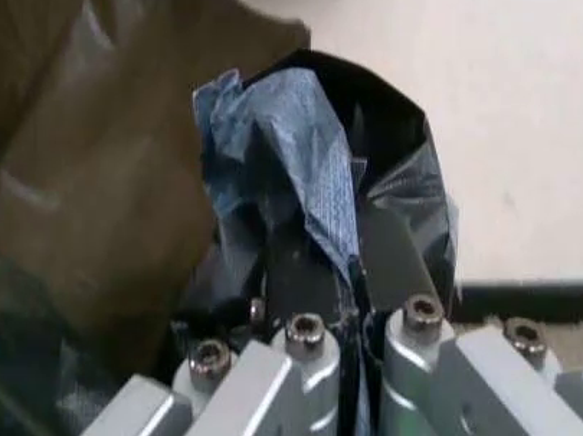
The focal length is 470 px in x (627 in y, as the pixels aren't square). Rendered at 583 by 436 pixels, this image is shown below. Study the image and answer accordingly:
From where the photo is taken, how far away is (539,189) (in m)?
0.522

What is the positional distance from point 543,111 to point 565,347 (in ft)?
0.724

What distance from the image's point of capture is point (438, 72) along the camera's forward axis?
0.484 metres

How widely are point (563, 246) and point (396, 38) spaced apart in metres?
0.270

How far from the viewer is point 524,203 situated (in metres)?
0.531

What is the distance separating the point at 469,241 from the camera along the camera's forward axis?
0.563 meters

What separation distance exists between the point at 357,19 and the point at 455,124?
13.5cm

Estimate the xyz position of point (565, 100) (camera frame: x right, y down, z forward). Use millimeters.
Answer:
(274, -89, 477)

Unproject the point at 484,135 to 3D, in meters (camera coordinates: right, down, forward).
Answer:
(0.205, -0.066, 0.505)

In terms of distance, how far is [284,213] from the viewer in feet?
0.384

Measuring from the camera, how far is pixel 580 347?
1.849 feet

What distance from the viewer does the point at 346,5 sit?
1.539ft

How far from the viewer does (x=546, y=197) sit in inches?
20.67

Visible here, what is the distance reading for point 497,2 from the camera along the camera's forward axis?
17.60 inches

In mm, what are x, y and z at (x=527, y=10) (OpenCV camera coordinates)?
(223, -147, 447)
